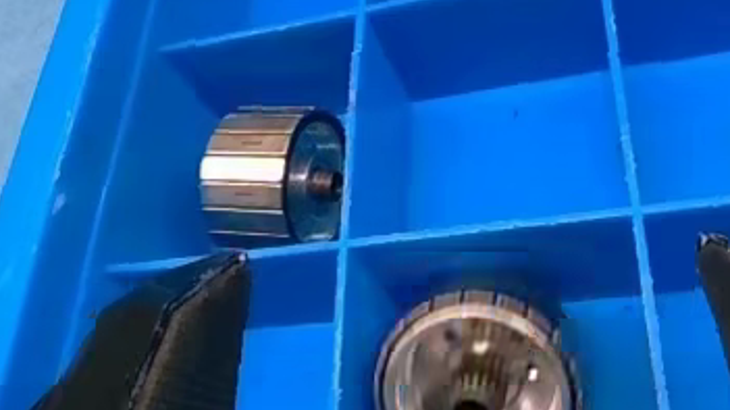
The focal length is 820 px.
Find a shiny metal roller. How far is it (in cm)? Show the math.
Pixel: (475, 386)
Endpoints: (375, 393), (579, 393)
Apparent span = 579 − 375 = 204 px
True span ≈ 3.6 cm
Distance from the camera = focal length × true span / apparent span = 820 × 3.6 / 204 = 14.5 cm
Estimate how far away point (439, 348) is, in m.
0.146
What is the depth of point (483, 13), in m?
0.177
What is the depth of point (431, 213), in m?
0.184
